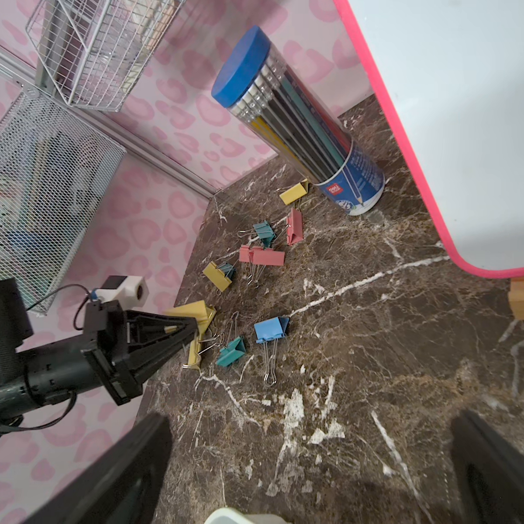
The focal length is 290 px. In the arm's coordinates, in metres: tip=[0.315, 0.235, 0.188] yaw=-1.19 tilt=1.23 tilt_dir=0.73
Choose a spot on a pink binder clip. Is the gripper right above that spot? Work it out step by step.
Pink binder clip: pixel (295, 217)
Going straight down, the gripper lands at: (488, 463)
Error right in the picture ~ -0.166 m
Error up in the picture ~ 0.304 m
Picture right, in the arm's axes = (cos(yaw), sin(yaw)) = (cos(-1.19), sin(-1.19)) = (0.372, -0.928)
Picture up, in the arm's axes = (-sin(yaw), cos(yaw)) = (0.928, 0.372)
Move = error right * picture right + error up * picture up = -0.166 * (0.372, -0.928) + 0.304 * (0.928, 0.372) = (0.220, 0.267) m
Target = tip + move = (0.315, 0.235) + (0.220, 0.267) = (0.535, 0.502) m
Distance to move = sqrt(0.220**2 + 0.267**2) = 0.346 m
Lined up (within 0.02 m)? 0.346 >= 0.02, so no
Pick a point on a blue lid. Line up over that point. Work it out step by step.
Blue lid: pixel (240, 70)
Going straight down, the gripper lands at: (488, 463)
Error right in the picture ~ -0.039 m
Error up in the picture ~ 0.242 m
Picture right, in the arm's axes = (cos(yaw), sin(yaw)) = (cos(-1.19), sin(-1.19)) = (0.372, -0.928)
Picture up, in the arm's axes = (-sin(yaw), cos(yaw)) = (0.928, 0.372)
Move = error right * picture right + error up * picture up = -0.039 * (0.372, -0.928) + 0.242 * (0.928, 0.372) = (0.210, 0.126) m
Target = tip + move = (0.315, 0.235) + (0.210, 0.126) = (0.525, 0.361) m
Distance to move = sqrt(0.210**2 + 0.126**2) = 0.245 m
Already lined up (within 0.02 m)? 0.245 >= 0.02, so no
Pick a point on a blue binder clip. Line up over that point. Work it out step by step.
Blue binder clip: pixel (263, 228)
Going straight down, the gripper lands at: (488, 463)
Error right in the picture ~ -0.245 m
Error up in the picture ~ 0.332 m
Picture right, in the arm's axes = (cos(yaw), sin(yaw)) = (cos(-1.19), sin(-1.19)) = (0.372, -0.928)
Picture up, in the arm's axes = (-sin(yaw), cos(yaw)) = (0.928, 0.372)
Move = error right * picture right + error up * picture up = -0.245 * (0.372, -0.928) + 0.332 * (0.928, 0.372) = (0.217, 0.351) m
Target = tip + move = (0.315, 0.235) + (0.217, 0.351) = (0.532, 0.586) m
Distance to move = sqrt(0.217**2 + 0.351**2) = 0.413 m
Already lined up (within 0.02 m)? 0.413 >= 0.02, so no
